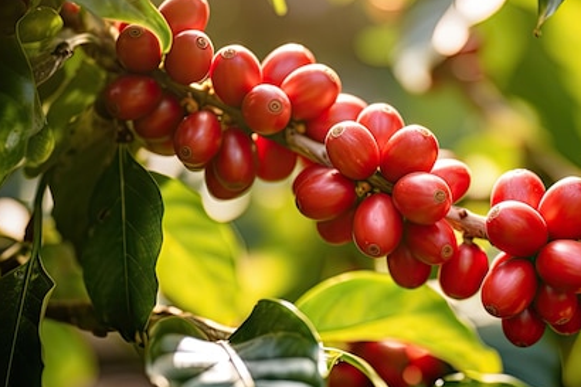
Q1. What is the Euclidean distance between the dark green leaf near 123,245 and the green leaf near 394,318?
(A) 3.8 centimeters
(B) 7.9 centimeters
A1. (B) 7.9 centimeters

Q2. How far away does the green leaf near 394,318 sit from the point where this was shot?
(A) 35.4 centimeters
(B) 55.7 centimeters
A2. (A) 35.4 centimeters

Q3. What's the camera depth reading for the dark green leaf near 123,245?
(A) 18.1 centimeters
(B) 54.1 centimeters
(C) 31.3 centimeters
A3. (C) 31.3 centimeters

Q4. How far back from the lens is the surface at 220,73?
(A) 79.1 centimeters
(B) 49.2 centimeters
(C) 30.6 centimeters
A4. (C) 30.6 centimeters

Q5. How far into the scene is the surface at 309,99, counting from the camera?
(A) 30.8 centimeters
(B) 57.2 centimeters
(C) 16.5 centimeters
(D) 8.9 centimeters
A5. (A) 30.8 centimeters

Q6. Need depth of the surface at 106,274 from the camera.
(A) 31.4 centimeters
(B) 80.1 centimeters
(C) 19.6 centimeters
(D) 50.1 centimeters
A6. (A) 31.4 centimeters

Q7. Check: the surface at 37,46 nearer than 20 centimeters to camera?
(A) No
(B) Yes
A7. (A) No

